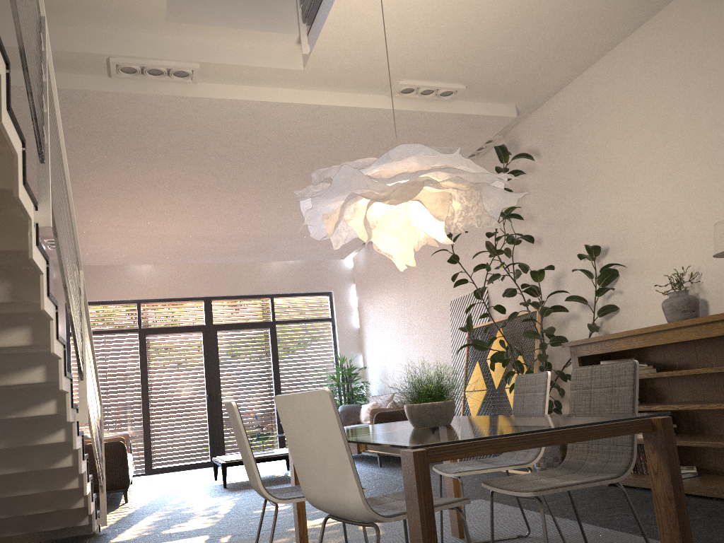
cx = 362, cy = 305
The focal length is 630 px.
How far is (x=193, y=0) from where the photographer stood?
469 centimetres

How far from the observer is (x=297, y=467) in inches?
95.4

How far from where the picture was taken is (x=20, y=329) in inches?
124

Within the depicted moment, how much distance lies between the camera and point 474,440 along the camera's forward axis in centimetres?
195

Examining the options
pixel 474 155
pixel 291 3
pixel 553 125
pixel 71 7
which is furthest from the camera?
pixel 474 155

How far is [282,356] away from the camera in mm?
11317

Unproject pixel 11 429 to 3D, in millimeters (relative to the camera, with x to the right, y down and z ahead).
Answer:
(-2145, 757, 3833)

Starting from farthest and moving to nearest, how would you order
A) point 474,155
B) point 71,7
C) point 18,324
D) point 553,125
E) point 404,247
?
point 474,155 > point 553,125 > point 71,7 > point 18,324 > point 404,247

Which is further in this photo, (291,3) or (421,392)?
(291,3)

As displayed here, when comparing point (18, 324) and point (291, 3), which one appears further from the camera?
point (291, 3)

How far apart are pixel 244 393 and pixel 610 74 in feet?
25.8

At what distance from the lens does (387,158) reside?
2.59 metres

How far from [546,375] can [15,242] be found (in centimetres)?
260

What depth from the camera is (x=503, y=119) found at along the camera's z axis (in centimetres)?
611

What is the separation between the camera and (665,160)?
4779 mm

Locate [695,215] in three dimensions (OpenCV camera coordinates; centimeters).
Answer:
(242, -66, 455)

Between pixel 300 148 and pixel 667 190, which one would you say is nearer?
pixel 667 190

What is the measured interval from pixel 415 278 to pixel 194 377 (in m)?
4.30

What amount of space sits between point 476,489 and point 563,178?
9.79 feet

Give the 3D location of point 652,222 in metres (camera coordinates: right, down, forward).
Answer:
(2.29, -0.66, 4.93)

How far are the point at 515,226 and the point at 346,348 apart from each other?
17.9ft

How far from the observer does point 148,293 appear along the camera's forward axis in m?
10.6

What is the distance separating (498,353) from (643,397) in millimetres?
1546
